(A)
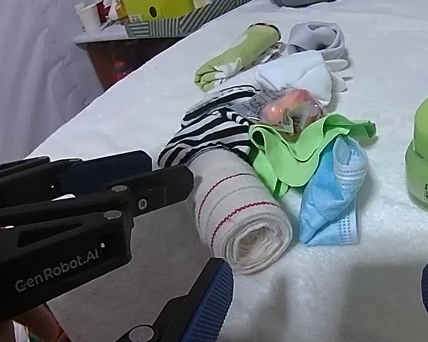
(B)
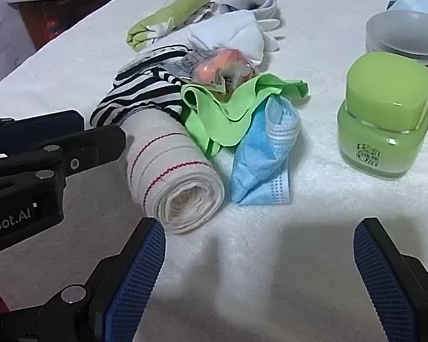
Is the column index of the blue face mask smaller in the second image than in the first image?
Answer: Yes.
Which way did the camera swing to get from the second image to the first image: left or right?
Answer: Left.
